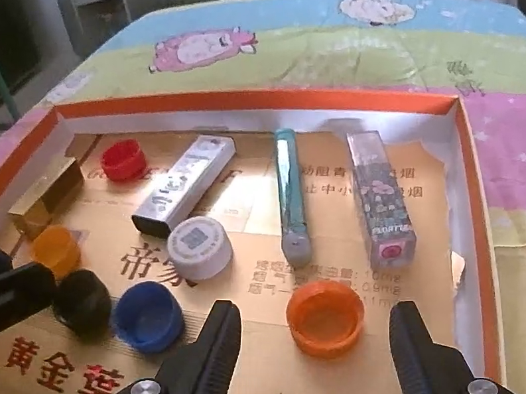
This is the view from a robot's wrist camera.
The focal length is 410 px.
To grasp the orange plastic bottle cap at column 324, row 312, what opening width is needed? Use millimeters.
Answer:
Around 30 mm, I'd say.
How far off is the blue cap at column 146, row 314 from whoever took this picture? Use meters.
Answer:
Looks like 0.166 m.
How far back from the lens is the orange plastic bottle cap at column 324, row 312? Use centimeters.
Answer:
About 16.7 cm from the camera.
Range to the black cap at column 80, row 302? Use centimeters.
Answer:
Somewhere near 16.4 cm.
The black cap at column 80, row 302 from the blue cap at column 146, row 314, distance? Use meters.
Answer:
About 0.035 m apart.
